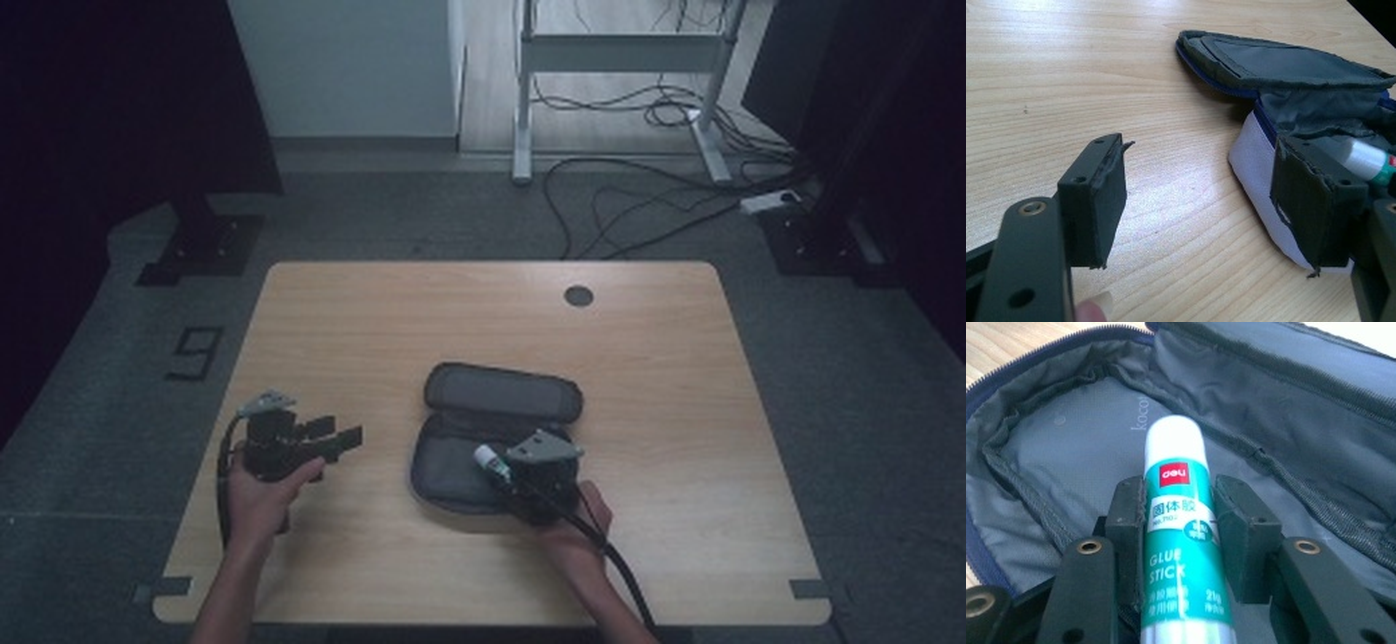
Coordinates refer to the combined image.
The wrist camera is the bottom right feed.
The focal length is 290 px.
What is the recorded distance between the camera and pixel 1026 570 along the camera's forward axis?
102 mm

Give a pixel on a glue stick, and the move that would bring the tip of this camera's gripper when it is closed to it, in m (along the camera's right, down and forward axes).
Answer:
(1175, 524), offset (0.000, 0.004, -0.035)

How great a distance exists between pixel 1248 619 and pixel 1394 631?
2.33 inches

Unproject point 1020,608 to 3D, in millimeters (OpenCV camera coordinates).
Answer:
(-33, 26, 57)

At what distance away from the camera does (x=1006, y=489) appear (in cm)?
13.1

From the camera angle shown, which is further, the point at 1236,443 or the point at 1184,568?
the point at 1236,443

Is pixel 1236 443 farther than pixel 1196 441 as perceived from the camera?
Yes

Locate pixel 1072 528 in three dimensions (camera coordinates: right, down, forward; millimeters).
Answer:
(-48, 20, 125)

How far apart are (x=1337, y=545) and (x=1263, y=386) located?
0.259ft

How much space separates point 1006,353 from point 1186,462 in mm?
207

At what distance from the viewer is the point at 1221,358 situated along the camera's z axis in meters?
0.155

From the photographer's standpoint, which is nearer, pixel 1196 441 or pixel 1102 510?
pixel 1196 441

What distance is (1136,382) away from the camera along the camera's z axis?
174mm

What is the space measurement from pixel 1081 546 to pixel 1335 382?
0.118 meters

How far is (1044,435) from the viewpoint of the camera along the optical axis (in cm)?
15.4

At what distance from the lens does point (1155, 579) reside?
0.230 feet

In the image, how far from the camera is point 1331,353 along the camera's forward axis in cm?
17.0

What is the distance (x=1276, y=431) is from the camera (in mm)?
144
